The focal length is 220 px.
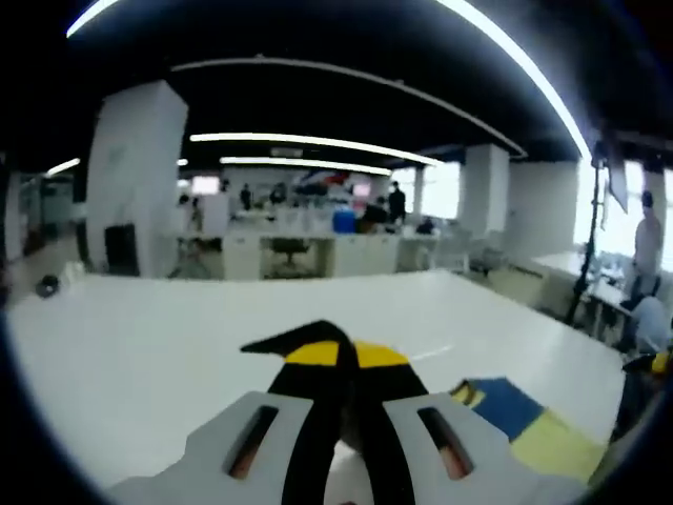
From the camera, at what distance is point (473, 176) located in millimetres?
3917

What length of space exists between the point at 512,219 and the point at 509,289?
2.263 meters

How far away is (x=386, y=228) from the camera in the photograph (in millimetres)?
2818

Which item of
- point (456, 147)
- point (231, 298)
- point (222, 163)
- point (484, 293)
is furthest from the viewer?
point (222, 163)

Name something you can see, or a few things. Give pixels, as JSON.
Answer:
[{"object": "broad white table", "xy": [147, 337]}, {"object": "blue-and-yellow garment", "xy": [526, 420]}]

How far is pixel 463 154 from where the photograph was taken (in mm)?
5025

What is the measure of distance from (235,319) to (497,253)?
11.257 ft

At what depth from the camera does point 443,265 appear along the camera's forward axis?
2.225 meters

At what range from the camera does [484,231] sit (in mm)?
3778

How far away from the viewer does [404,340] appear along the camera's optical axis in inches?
22.11

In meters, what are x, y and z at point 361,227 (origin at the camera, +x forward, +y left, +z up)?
(2.568, -0.180, 0.202)

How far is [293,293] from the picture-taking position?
83.2 centimetres

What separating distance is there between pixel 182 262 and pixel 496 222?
562.6 centimetres

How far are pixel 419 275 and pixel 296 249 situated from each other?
2.429 metres

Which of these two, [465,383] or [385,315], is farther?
[385,315]

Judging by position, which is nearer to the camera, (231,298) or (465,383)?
(465,383)

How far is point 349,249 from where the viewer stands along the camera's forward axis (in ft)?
8.012

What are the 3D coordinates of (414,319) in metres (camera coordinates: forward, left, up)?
(0.681, -0.227, -0.242)
